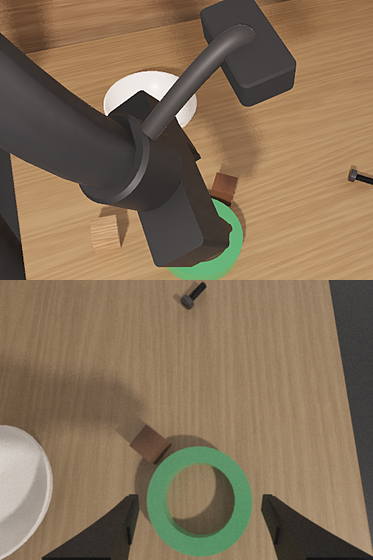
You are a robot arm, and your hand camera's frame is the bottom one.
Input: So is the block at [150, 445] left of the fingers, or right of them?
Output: Left.
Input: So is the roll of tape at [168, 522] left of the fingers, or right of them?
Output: Left.
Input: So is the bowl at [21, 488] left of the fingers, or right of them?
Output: Left.
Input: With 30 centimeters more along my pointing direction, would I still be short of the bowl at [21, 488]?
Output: No.
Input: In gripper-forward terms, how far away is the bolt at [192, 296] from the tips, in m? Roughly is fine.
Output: About 0.26 meters.
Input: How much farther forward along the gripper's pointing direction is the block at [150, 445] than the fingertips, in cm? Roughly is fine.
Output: About 13 centimeters.
